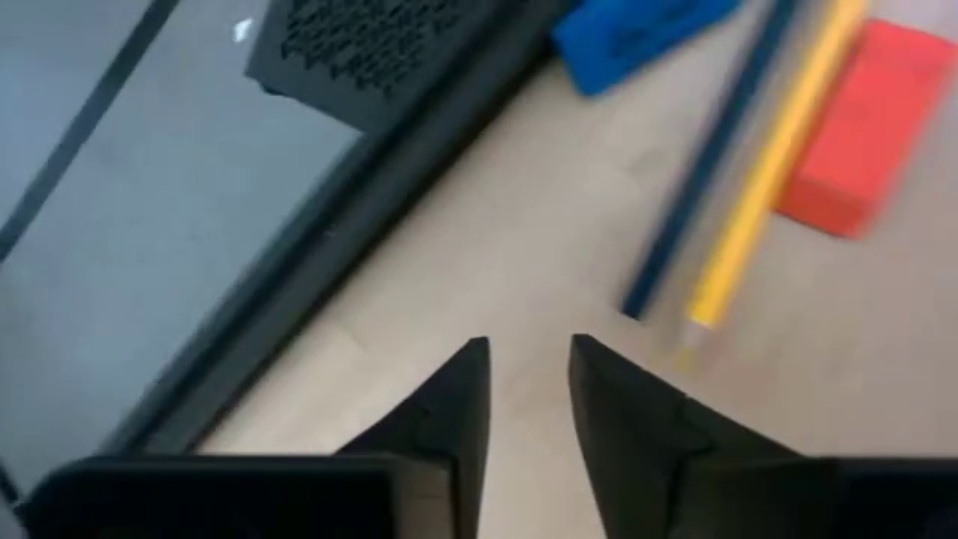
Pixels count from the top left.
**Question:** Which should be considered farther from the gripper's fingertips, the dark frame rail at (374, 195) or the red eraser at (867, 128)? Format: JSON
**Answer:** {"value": "red eraser"}

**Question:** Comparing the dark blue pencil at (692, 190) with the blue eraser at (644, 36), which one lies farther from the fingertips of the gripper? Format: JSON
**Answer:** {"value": "blue eraser"}

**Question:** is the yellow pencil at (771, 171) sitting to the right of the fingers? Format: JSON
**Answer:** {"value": true}

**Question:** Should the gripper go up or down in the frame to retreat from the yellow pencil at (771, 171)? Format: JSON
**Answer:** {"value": "down"}

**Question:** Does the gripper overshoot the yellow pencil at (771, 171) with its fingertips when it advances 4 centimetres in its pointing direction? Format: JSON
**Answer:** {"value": true}

